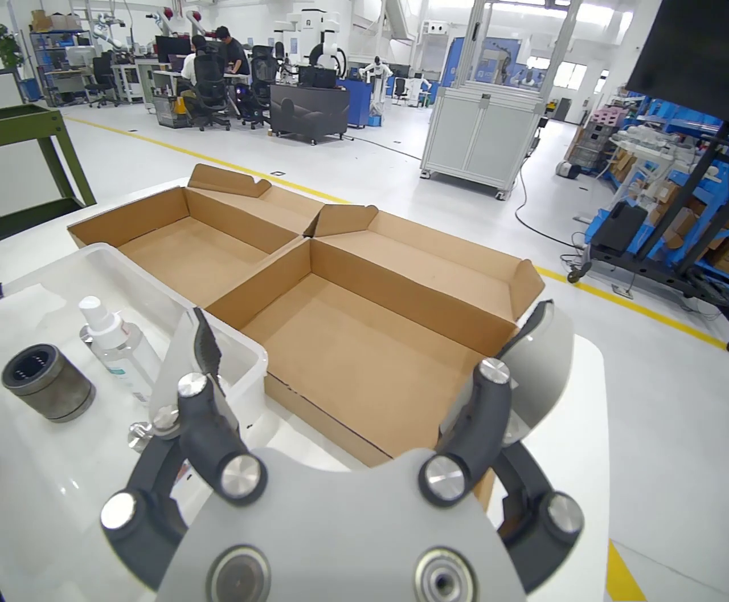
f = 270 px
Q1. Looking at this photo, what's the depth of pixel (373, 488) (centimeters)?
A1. Close to 5.6cm.

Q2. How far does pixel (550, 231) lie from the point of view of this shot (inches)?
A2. The depth is 84.6in.

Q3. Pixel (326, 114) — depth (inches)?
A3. Pixel (326, 114) sits about 131.3in away.

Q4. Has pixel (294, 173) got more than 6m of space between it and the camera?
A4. No

